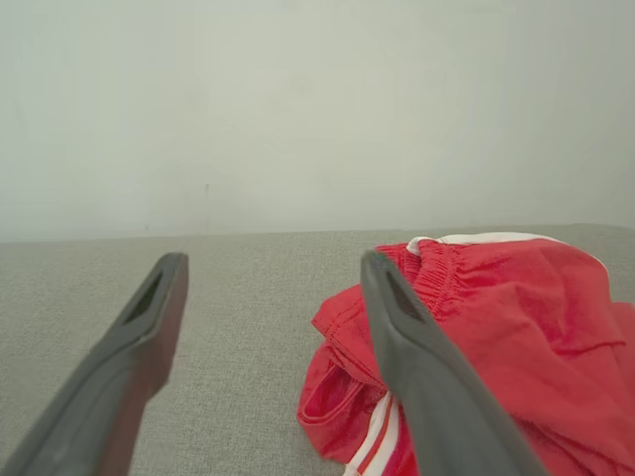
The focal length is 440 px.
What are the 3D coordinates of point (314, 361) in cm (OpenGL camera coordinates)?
(-0.3, -7.6, -27.4)

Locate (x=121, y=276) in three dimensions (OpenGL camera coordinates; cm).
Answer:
(-18.9, -3.8, -41.2)

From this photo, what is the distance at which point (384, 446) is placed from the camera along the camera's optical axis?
0.691 feet

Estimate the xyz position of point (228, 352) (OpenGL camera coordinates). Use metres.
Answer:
(-0.064, -0.082, -0.314)

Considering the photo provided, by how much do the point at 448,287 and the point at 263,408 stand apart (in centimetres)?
13.4

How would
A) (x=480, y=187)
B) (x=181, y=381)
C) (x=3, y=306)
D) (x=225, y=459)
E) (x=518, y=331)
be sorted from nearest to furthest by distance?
(x=518, y=331), (x=225, y=459), (x=181, y=381), (x=3, y=306), (x=480, y=187)

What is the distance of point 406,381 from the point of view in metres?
0.082

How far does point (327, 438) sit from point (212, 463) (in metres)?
0.066

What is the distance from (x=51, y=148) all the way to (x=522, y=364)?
0.663 metres

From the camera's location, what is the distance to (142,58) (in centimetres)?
54.7

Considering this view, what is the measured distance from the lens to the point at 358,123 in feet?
1.879

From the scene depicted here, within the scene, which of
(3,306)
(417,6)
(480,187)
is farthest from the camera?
(480,187)

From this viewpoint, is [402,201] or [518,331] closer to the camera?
[518,331]

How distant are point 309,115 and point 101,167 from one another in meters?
0.318

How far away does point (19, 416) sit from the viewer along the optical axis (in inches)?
10.96

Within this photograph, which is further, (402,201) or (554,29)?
(402,201)

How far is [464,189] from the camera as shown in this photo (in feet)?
1.987

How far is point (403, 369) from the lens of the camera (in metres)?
0.083

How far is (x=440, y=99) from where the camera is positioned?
55.0 centimetres

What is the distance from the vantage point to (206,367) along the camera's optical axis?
304mm

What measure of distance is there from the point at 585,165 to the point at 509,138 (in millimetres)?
104

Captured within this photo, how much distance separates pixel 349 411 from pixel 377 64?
0.425 m
